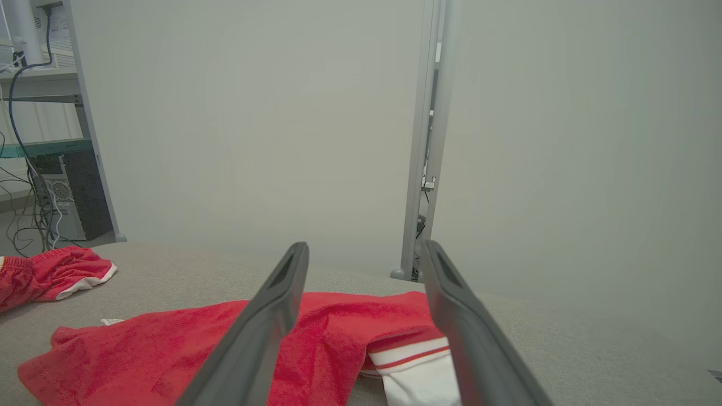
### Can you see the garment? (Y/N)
Y

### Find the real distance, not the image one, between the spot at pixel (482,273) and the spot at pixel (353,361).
23.3 inches

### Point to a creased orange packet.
I can't find the creased orange packet in this picture.

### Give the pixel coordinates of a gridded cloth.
I can't spot any gridded cloth.

